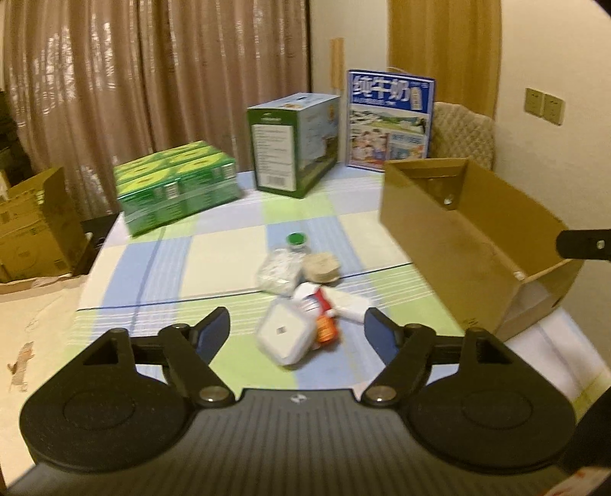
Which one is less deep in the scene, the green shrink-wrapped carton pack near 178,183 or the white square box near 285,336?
the white square box
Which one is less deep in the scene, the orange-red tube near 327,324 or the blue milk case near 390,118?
the orange-red tube
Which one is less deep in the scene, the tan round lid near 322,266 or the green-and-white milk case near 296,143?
the tan round lid
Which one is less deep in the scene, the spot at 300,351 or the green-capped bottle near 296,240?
the spot at 300,351
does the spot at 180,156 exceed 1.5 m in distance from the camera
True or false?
false
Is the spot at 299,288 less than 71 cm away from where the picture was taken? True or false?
true
